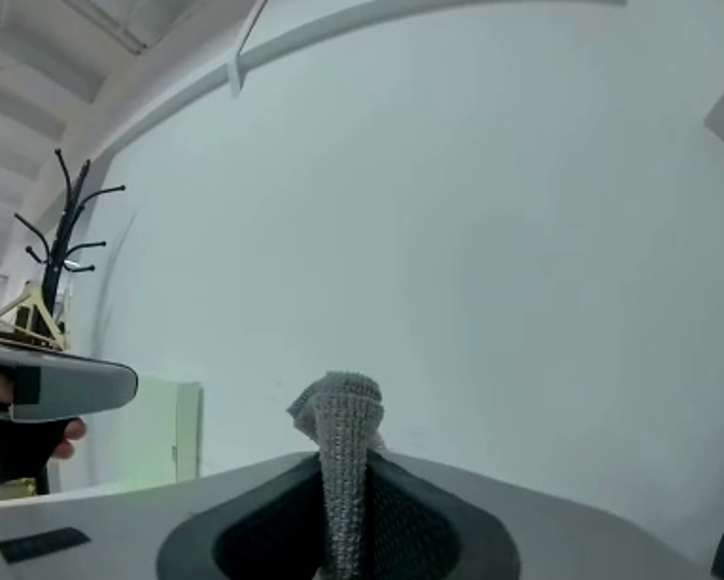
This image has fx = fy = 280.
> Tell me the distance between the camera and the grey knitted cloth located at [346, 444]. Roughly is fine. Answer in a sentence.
The distance from the camera to the grey knitted cloth located at [346, 444] is 0.09 m.
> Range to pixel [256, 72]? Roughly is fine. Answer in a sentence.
The depth of pixel [256, 72] is 0.88 m.
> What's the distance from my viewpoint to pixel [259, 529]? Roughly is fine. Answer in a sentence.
Pixel [259, 529] has a depth from the camera of 0.06 m.
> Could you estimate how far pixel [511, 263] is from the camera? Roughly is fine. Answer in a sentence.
Measured from the camera, pixel [511, 263] is 0.43 m away.
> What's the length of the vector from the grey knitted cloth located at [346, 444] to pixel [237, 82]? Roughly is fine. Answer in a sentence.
The distance separating the grey knitted cloth located at [346, 444] and pixel [237, 82] is roughly 1.21 m.
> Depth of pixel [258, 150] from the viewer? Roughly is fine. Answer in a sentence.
The picture puts pixel [258, 150] at a depth of 0.73 m.
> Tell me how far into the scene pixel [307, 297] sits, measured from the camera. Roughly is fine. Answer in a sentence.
Looking through the camera, pixel [307, 297] is about 0.54 m away.
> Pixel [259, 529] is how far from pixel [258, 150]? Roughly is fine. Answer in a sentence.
The segment joining pixel [258, 150] and pixel [259, 529] has a length of 0.85 m.
